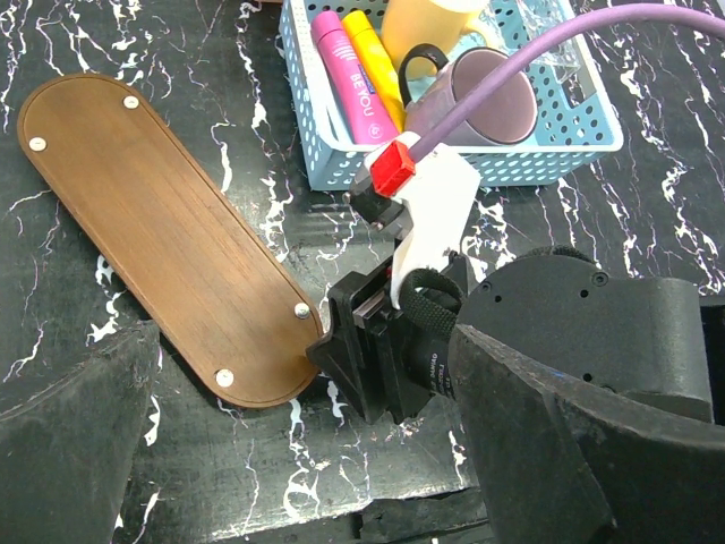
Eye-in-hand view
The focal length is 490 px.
### Identify the one closer to the camera: point (722,78) or point (368,266). Answer in JSON.
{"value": "point (368,266)"}

### What is the depth value of the magenta-pink toothpaste tube at (344,77), in cm? Answer in JSON.
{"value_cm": 46.2}

### Is point (521,391) at a shallower depth than point (26,82)? Answer in JSON.
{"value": true}

